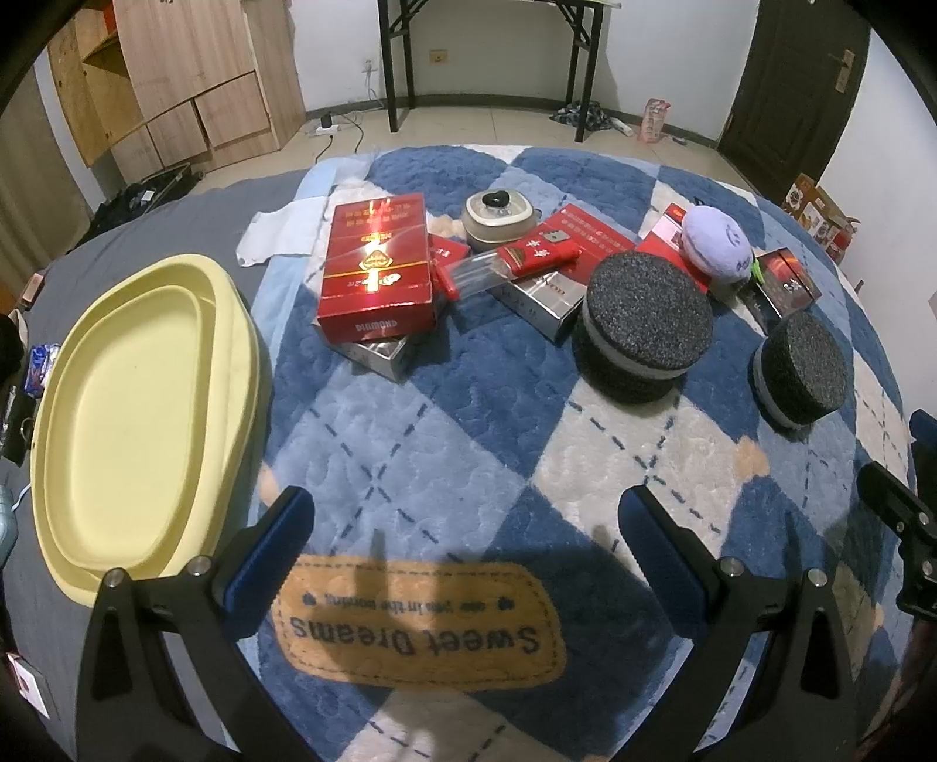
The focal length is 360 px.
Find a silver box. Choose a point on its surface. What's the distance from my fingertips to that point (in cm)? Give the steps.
Where the fingertips would meet: at (465, 483), depth ~ 13.1 cm
Silver box: at (548, 300), depth ~ 18.9 cm
Ahead = object depth - fingertip depth = 18.9 - 13.1 = 5.8 cm
Right of the fingertips ~ 4.5 cm
Down from the fingertips ~ -8.3 cm
Distance = sqrt(ahead**2 + right**2 + down**2) = sqrt(5.8**2 + 4.5**2 + (-8.3)**2) = 11.1 cm
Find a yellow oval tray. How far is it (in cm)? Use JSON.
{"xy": [180, 525], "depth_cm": 13.9}
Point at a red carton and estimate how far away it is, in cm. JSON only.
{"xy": [379, 274], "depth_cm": 17.0}
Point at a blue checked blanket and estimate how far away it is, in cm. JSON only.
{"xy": [496, 456], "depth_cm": 18.1}
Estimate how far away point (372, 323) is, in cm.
17.0
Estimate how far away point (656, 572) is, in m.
0.078
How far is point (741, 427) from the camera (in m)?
0.181
